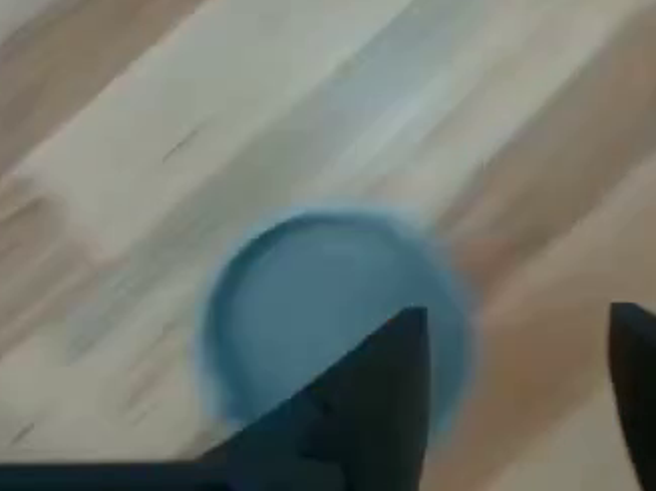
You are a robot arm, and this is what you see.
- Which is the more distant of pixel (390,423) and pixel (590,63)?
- Pixel (590,63)
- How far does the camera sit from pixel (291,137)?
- 21.3 centimetres
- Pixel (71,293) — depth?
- 22.5 centimetres
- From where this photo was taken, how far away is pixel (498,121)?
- 20.1 centimetres
